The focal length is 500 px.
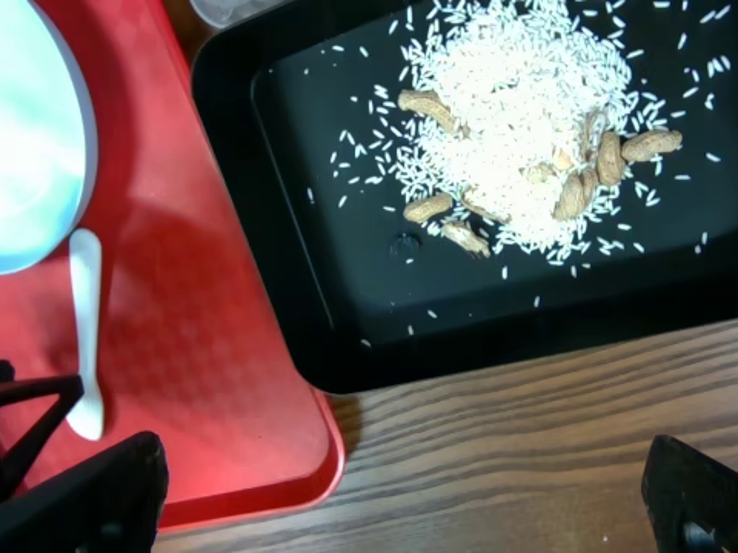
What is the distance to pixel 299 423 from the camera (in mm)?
323

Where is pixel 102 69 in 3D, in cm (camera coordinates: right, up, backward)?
(-15.1, 11.7, -29.2)

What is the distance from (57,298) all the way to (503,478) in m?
0.312

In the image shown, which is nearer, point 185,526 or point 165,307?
point 165,307

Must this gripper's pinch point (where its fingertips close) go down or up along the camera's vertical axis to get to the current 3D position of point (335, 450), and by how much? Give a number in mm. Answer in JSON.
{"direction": "down", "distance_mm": 74}

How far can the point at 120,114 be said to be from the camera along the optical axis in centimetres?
29.7

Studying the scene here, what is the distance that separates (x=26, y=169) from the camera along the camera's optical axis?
1.060 ft

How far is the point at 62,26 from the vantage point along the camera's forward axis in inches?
11.46

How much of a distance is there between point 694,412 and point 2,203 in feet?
1.426

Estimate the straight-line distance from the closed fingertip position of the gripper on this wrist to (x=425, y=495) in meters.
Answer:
0.244

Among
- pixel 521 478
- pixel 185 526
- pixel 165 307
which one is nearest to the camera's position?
pixel 521 478

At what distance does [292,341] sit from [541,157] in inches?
6.24

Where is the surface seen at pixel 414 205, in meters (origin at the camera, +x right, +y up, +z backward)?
(0.024, 0.038, -0.263)

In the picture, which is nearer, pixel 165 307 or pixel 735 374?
pixel 735 374

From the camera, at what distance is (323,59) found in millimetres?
256

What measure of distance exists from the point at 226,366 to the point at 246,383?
1.7 cm

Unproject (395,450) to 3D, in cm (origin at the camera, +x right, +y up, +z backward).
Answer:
(1.7, -10.9, -31.0)

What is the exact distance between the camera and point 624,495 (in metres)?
0.279

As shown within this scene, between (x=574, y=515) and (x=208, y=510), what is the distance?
0.242 metres

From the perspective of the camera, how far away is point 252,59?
25.5 centimetres

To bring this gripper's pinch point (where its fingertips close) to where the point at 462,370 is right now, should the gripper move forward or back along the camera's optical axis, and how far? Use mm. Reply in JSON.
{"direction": "forward", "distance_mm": 151}

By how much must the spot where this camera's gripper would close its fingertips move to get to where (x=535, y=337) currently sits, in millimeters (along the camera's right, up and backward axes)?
(79, 4, -154)

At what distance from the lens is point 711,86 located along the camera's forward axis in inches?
8.39

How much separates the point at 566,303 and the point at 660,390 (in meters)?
0.071

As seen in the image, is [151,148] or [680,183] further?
[151,148]

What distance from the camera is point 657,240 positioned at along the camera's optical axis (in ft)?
0.776

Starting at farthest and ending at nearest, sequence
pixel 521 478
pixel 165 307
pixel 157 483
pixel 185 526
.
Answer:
pixel 185 526 → pixel 165 307 → pixel 521 478 → pixel 157 483
